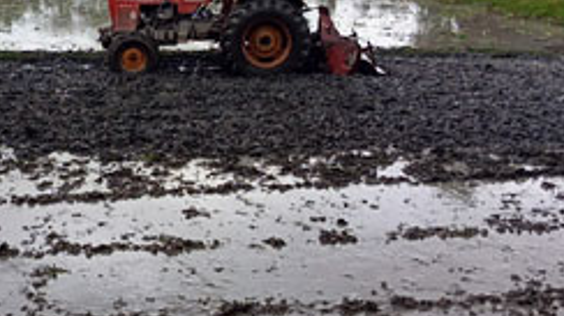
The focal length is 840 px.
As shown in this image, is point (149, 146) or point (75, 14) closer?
point (149, 146)

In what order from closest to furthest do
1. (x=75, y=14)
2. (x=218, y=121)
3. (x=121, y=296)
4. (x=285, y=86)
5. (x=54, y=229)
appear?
1. (x=121, y=296)
2. (x=54, y=229)
3. (x=218, y=121)
4. (x=285, y=86)
5. (x=75, y=14)

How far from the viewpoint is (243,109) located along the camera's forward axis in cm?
914

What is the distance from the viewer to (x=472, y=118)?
9347 mm

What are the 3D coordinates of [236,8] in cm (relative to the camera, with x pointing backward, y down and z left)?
(-1067, -191, 58)

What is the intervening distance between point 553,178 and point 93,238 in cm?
411

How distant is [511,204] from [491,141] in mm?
1719

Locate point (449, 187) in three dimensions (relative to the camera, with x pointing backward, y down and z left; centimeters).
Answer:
(-717, 24, -135)

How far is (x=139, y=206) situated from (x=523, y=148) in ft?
13.0

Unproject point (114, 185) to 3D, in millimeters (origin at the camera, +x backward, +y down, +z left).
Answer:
(-6622, 223, 1338)

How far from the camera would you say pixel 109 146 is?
7.62 m

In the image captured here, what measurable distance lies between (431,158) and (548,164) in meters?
1.03

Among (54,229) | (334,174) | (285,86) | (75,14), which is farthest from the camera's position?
(75,14)

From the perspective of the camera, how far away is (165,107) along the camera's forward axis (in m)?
9.08

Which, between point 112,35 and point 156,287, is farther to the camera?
point 112,35

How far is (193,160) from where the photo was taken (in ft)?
24.3

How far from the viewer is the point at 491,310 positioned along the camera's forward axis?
5103 mm

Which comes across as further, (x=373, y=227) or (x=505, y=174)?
(x=505, y=174)

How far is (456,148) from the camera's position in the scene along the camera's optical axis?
8.22m

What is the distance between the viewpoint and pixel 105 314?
15.1 feet

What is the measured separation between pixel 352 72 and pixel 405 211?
494 centimetres

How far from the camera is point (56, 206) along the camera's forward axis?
20.2 ft

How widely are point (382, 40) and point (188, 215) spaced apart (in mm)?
9786
